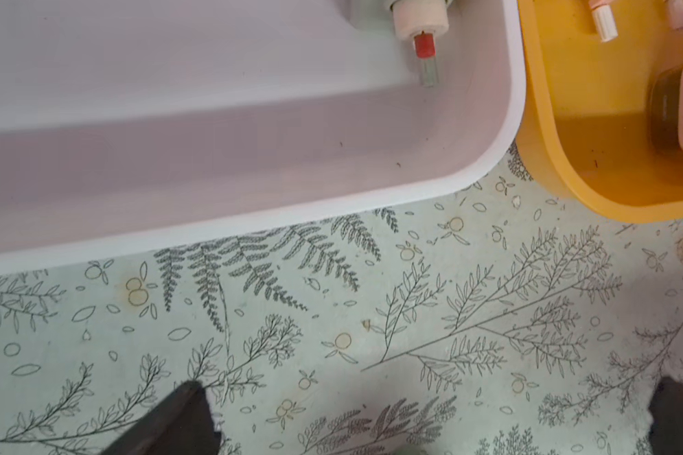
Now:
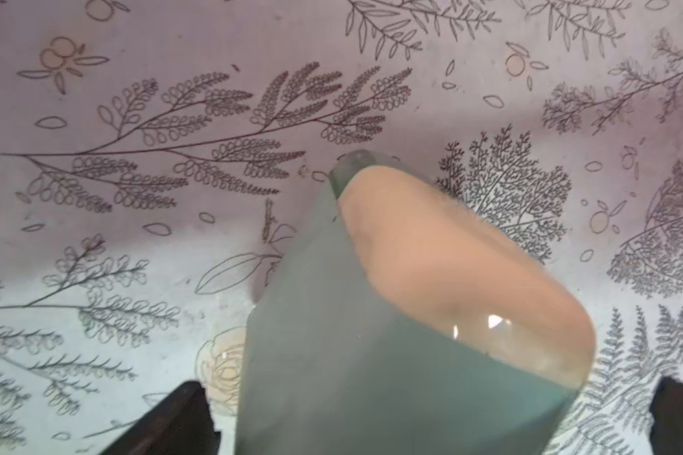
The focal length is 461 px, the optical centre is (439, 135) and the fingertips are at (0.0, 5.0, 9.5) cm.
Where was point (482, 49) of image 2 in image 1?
[497, 379]
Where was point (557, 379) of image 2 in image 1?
out of view
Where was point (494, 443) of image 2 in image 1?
out of view
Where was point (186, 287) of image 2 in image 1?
out of view
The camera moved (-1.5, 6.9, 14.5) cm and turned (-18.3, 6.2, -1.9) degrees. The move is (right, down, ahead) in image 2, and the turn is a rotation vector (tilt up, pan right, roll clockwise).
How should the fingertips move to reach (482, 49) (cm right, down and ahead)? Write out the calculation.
In image 1: (497, 379)
Lens distortion: small, but non-square pixels can throw off triangulation
Depth ≈ 15.5 cm
Right of the camera ≈ 1.5 cm
Down from the camera ≈ -2.7 cm
Offset = (right, down, depth) − fingertips = (1.5, -2.7, 15.5) − (0.0, 5.0, 9.5) = (1.5, -7.7, 6.0) cm
If I closed now, would that point be between the fingertips? no
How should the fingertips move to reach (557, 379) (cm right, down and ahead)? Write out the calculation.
In image 1: out of view, so can't triangulate
Depth ≈ 8.1 cm
Right of the camera ≈ 2.1 cm
Down from the camera ≈ 4.0 cm
Offset = (right, down, depth) − fingertips = (2.1, 4.0, 8.1) − (0.0, 5.0, 9.5) = (2.1, -1.0, -1.4) cm
If I closed now, would that point be between the fingertips? maybe
